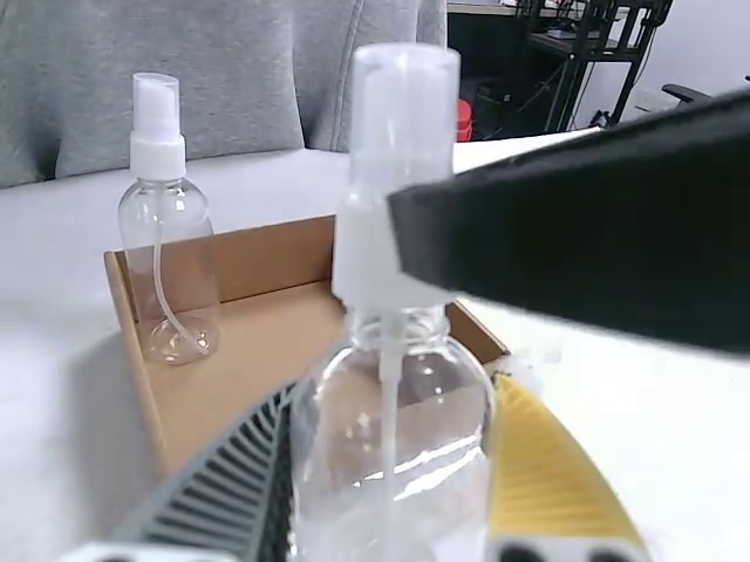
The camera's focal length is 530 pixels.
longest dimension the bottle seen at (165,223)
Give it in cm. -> 15
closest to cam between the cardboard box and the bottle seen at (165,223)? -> bottle
